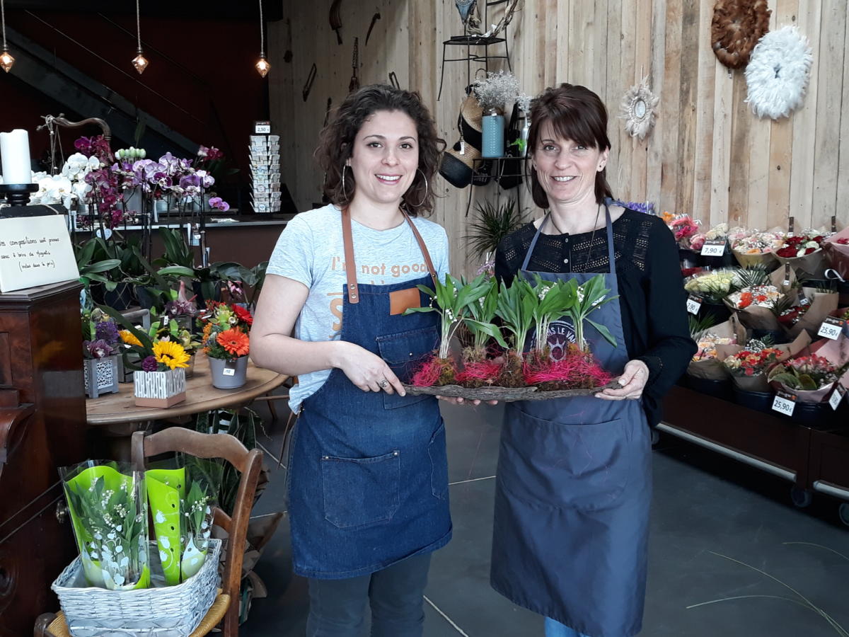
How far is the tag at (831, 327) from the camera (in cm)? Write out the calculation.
Opposite edges: (817, 332), (848, 332)
True span ≈ 16.6 cm
Span in pixels = 848 − 817 = 31 px
Focal length ≈ 660 px
Distance = focal length × true span ÷ span in pixels = 660 × 16.6 ÷ 31 = 353.4 cm
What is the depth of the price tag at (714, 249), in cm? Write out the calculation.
Opposite edges: (701, 249), (725, 249)
True span ≈ 15.9 cm
Span in pixels = 725 − 701 = 24 px
Distance = focal length × true span ÷ span in pixels = 660 × 15.9 ÷ 24 = 437.2 cm
